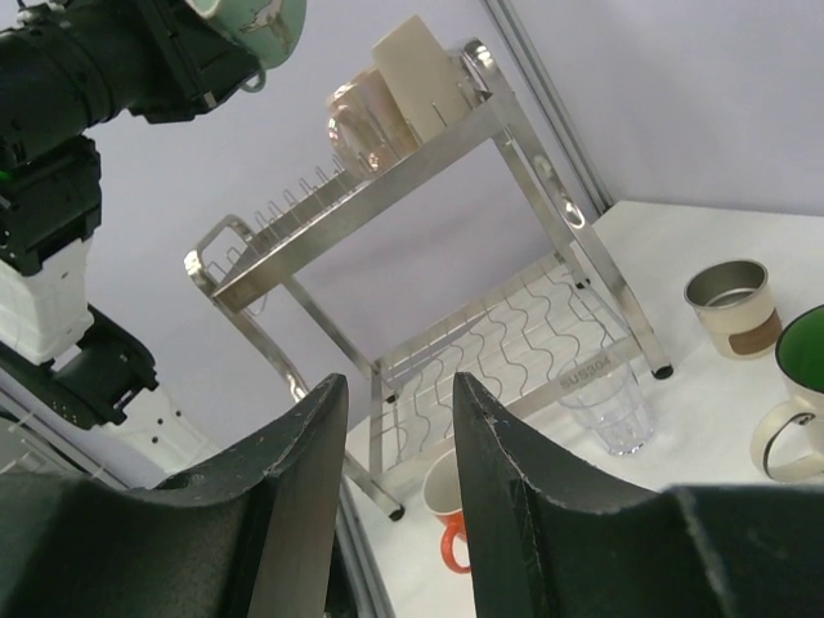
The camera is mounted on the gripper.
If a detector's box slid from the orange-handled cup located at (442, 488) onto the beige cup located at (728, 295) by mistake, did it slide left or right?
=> right
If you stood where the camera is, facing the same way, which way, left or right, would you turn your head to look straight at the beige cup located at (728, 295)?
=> right
